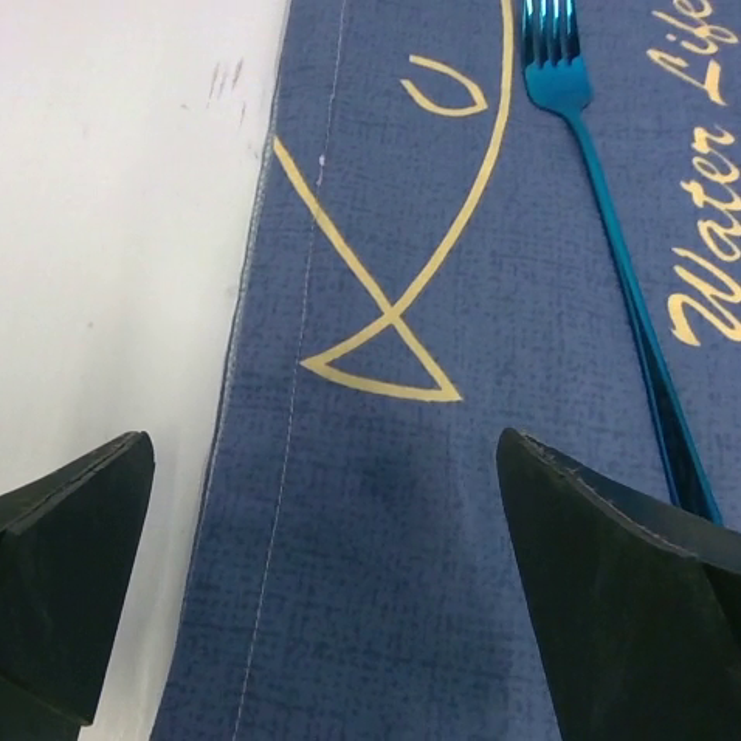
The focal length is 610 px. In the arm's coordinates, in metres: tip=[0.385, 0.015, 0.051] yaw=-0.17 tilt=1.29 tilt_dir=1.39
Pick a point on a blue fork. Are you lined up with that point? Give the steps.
Blue fork: pixel (555, 78)
Going straight down, the gripper lands at: (322, 473)
Offset right in the picture ~ 0.088 m
Offset up in the picture ~ 0.148 m
Picture right, in the arm's axes = (cos(yaw), sin(yaw)) = (cos(-0.17), sin(-0.17)) = (0.986, -0.169)
Picture up, in the arm's axes = (-sin(yaw), cos(yaw)) = (0.169, 0.986)
Move = offset right * picture right + offset up * picture up = 0.088 * (0.986, -0.169) + 0.148 * (0.169, 0.986) = (0.112, 0.131) m
Goal = tip + move = (0.385, 0.015) + (0.112, 0.131) = (0.497, 0.146) m
Distance to move = sqrt(0.112**2 + 0.131**2) = 0.172 m
Lined up (within 0.02 m)? 0.172 >= 0.02, so no
